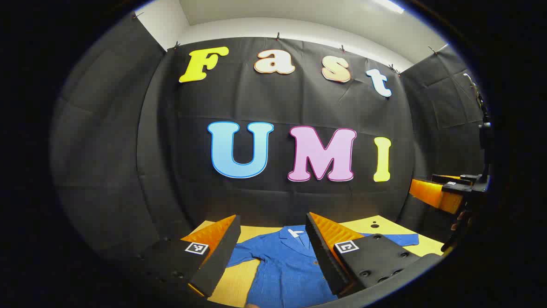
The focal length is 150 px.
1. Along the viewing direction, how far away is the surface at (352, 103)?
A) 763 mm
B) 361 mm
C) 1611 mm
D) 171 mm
A
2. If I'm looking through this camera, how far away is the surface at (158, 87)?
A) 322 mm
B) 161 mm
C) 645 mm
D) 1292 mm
C
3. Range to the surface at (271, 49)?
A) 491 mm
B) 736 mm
B
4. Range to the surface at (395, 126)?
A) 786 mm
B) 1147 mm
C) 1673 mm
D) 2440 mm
A
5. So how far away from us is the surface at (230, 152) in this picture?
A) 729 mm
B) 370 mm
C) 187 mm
A
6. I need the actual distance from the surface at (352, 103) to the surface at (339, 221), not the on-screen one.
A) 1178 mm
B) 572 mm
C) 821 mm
C
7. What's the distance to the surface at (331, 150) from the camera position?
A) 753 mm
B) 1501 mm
A
